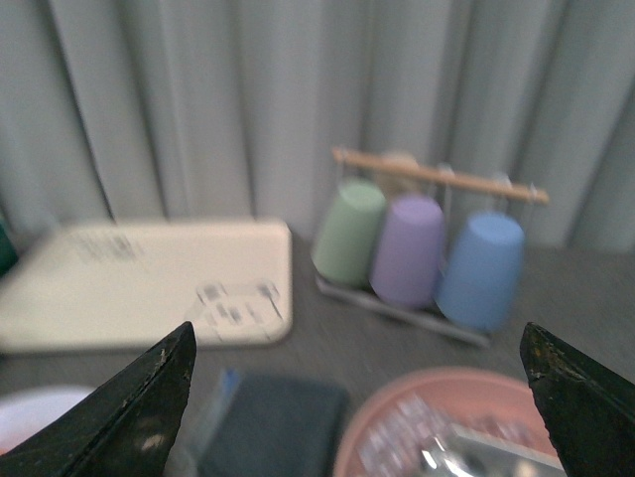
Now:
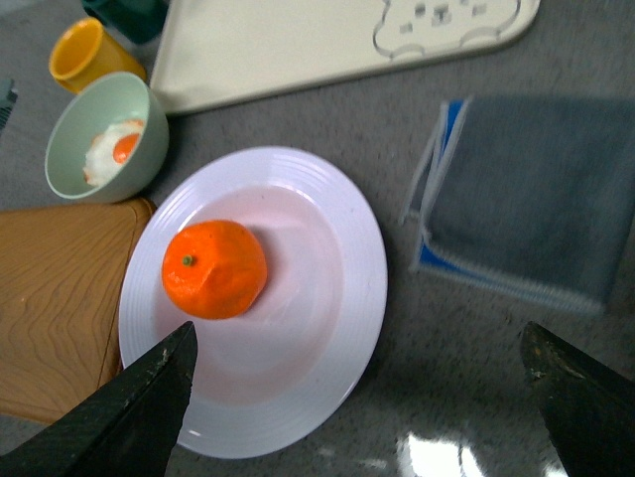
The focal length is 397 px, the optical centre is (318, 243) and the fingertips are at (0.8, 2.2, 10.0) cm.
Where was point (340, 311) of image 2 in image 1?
out of view
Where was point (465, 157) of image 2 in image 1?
[234, 414]
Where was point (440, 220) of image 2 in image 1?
[210, 463]
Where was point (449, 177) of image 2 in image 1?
[222, 429]
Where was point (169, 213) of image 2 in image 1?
out of view
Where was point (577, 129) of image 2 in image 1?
[302, 399]
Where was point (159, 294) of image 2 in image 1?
out of view
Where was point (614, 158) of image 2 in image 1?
[320, 419]
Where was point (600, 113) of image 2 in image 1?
[314, 390]
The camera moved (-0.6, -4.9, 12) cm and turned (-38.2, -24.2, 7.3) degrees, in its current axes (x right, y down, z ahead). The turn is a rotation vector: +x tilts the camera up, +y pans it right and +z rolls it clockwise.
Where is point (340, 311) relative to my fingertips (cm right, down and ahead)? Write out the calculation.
Match in image 1: out of view, so can't triangulate
Depth by eye ≈ 24.9 cm
Right of the camera = (x - centre x) · depth / focal length = (340 - 318) · 24.9 / 397 = 1.4 cm
Down from the camera = (y - centre y) · depth / focal length = (311 - 243) · 24.9 / 397 = 4.3 cm
From the fingertips = (right, down, depth) - fingertips = (1.4, 4.3, 24.9) - (0.8, 2.2, 10.0) = (0.6, 2.1, 14.9) cm
Between the fingers? no
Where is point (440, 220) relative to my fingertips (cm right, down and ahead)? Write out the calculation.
Match in image 1: (210, 463)
Lens distortion: small
With the camera's turn undone = (210, 463) rotated by (38.2, 24.2, -7.3) degrees = (398, 175)
Shift in y = 175 - 220 = -45 px
Pixels from centre = 175 - 243 = -68 px
Depth = (focal length · move down - pixels from centre · move ahead) / shift = (397 · (-4.9) - (-68) · 12) / (-45) = (-1945.3 - (-816)) / (-45) = -1129.3 / (-45) = 25.1 cm
Right of the camera = (x - centre x) · depth / focal length = (440 - 318) · 25.1 / 397 = 7.7 cm
Down from the camera = (y - centre y) · depth / focal length = (220 - 243) · 25.1 / 397 = -1.5 cm
From the fingertips = (right, down, depth) - fingertips = (7.7, -1.5, 25.1) - (0.8, 2.2, 10.0) = (6.9, -3.7, 15.1) cm
Between the fingers? no
